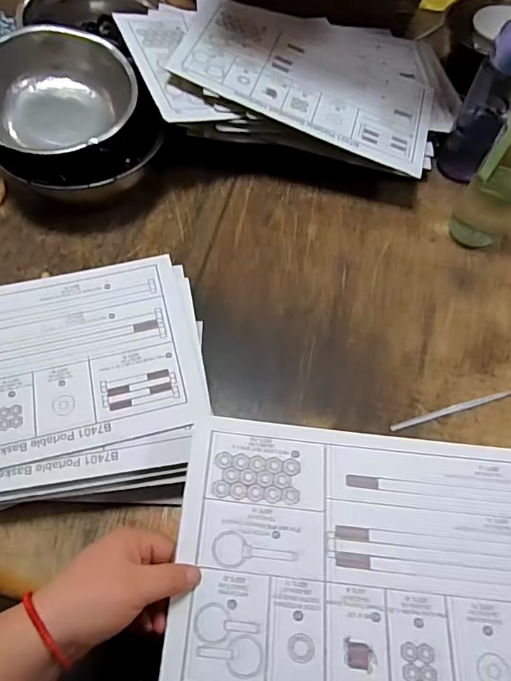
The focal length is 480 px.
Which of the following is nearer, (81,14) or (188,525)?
(188,525)

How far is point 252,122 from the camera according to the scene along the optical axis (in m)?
0.694

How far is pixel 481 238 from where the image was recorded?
714 mm

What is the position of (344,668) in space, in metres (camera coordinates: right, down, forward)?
(0.064, 0.239, 0.343)

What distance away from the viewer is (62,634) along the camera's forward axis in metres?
0.299

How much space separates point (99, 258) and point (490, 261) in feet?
1.783

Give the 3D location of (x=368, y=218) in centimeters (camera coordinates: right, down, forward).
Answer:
(16.4, -17.7, 72.6)

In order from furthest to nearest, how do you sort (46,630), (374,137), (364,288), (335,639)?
(374,137) > (364,288) > (335,639) > (46,630)

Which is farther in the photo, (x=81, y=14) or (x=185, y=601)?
(x=81, y=14)

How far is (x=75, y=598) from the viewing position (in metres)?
0.309

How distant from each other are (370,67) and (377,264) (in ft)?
1.194

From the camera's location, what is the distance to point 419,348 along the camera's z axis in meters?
0.609

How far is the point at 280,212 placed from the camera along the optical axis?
718mm

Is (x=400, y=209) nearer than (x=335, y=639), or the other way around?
(x=335, y=639)

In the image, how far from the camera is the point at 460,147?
762 millimetres

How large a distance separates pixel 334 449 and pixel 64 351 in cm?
30.1

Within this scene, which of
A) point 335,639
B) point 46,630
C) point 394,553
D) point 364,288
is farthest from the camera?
point 364,288

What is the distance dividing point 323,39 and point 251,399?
2.069 ft

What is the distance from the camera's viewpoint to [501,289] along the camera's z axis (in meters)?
0.671

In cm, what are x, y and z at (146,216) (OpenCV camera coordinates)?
(-16.1, -17.9, 70.3)

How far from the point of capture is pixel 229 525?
0.386 m

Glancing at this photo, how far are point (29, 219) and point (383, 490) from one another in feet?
1.968

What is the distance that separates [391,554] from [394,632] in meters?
0.055
